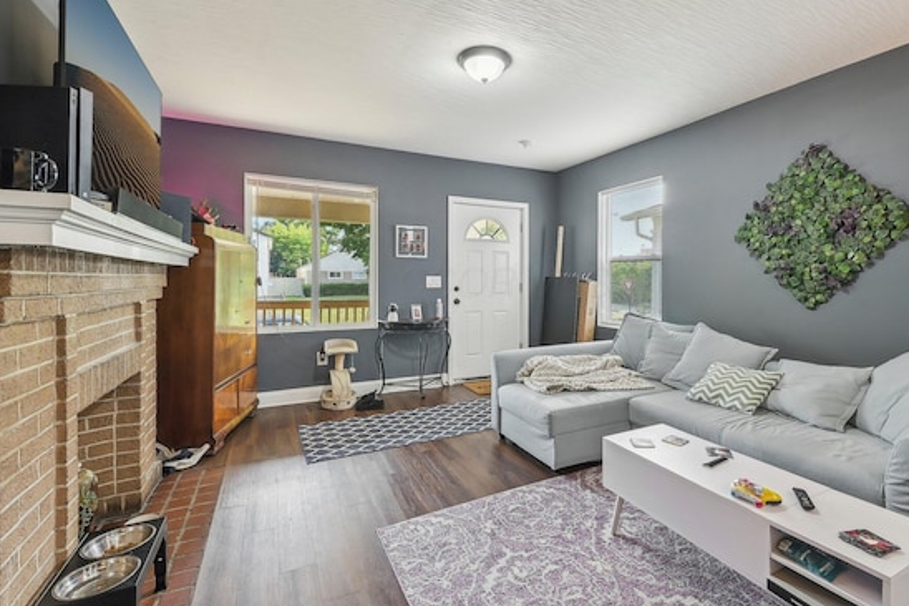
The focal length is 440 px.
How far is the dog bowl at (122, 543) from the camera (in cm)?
164.0
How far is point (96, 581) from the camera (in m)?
1.447
